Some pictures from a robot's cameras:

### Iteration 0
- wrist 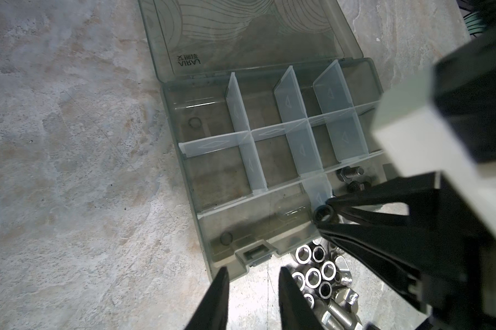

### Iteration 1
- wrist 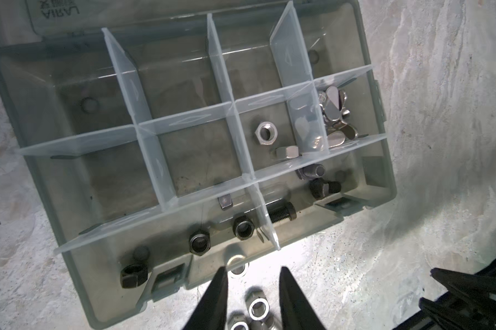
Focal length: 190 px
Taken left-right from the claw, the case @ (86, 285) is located 12.5 centimeters left.
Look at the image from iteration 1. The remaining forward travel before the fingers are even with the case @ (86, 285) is 2.9 centimeters.
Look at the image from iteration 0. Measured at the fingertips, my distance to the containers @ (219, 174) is 15.5 centimeters.
